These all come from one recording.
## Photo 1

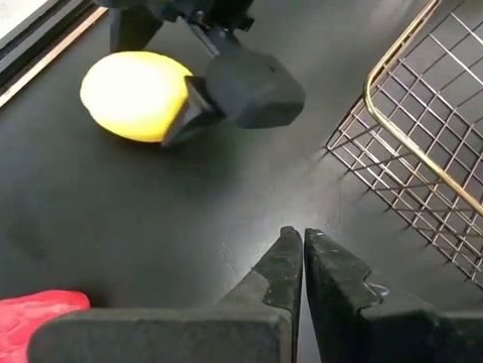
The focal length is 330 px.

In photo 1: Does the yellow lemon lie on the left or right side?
left
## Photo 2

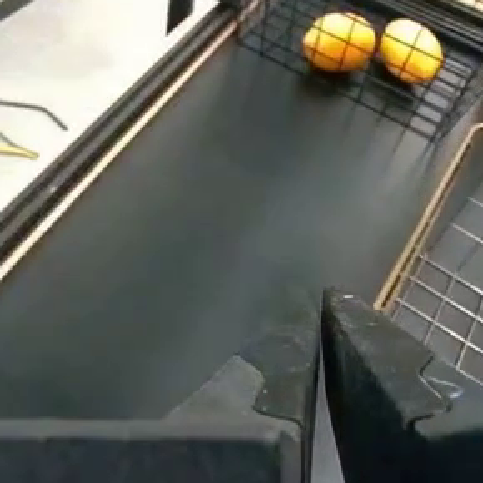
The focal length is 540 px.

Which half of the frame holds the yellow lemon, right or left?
right
